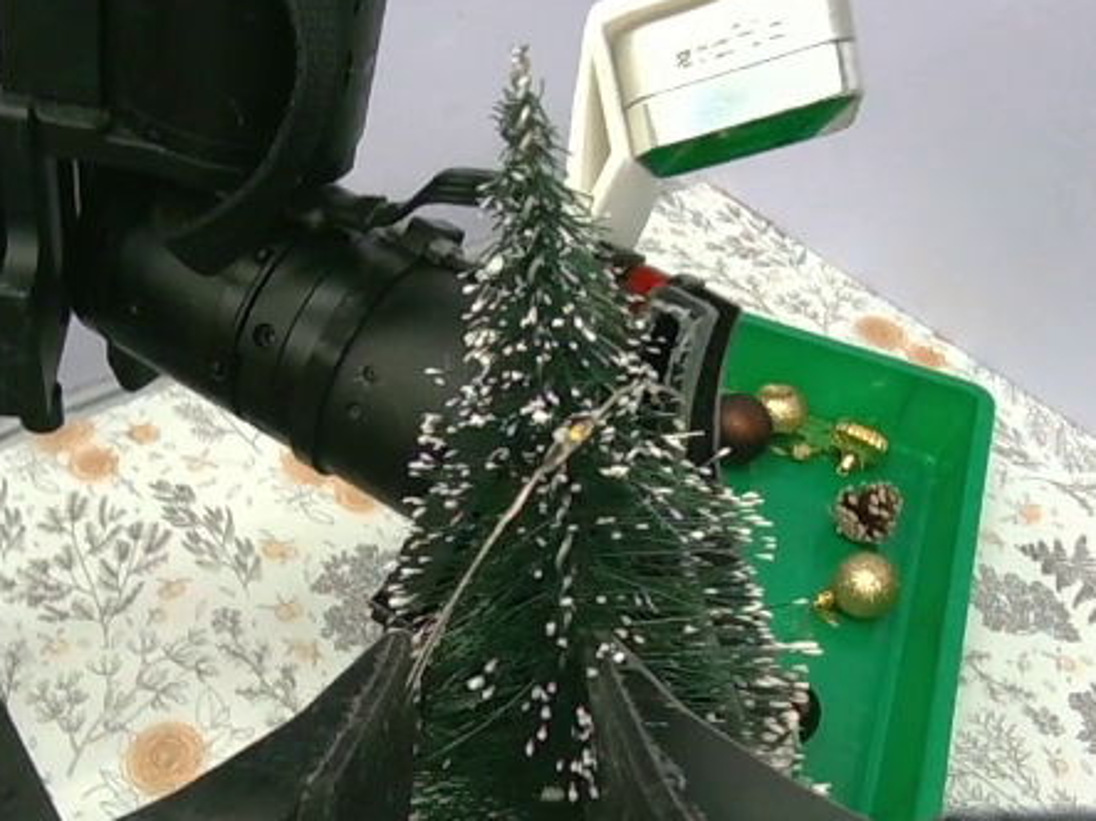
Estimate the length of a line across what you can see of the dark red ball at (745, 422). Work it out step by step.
Real size ≈ 4.3 cm
Endpoints: (745, 394), (745, 461)
Size in pixels = 461 - 394 = 67 px
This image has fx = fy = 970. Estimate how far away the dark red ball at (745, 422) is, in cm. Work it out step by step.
Distance = focal length · real size / size in pixels = 970 · 4.3 / 67 = 62.3 cm
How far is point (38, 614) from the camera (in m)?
0.541
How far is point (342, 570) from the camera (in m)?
0.576
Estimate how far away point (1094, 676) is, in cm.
56.3
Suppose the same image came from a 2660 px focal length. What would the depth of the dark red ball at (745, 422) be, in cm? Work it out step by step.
Distance = focal length · real size / size in pixels = 2660 · 4.3 / 67 = 170.7 cm
